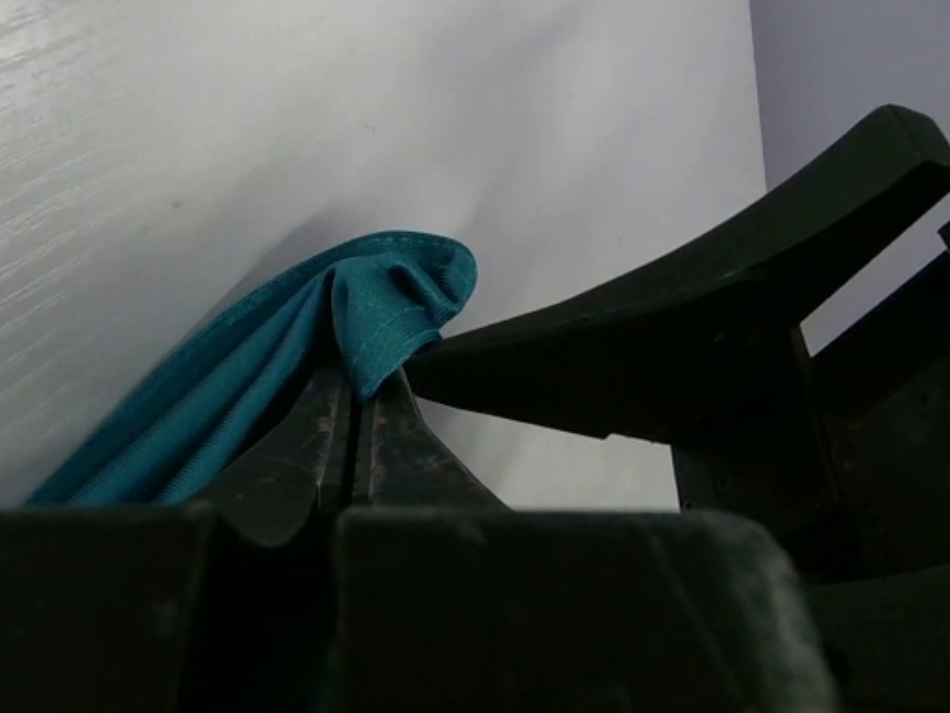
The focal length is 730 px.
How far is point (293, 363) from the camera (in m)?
0.14
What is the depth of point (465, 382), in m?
0.17
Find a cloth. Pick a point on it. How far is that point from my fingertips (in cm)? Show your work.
Where the fingertips would meet: at (363, 372), depth ≈ 14.9 cm
Cloth: at (384, 291), depth ≈ 14.5 cm
Forward = object depth - fingertip depth = 14.5 - 14.9 = -0.4 cm
Right of the fingertips ≈ 0.4 cm
Down from the fingertips ≈ -1.7 cm
Distance = √(forward² + right² + down²) = √((-0.4)² + 0.4² + (-1.7)²) = 1.8 cm
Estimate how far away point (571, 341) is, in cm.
16.1
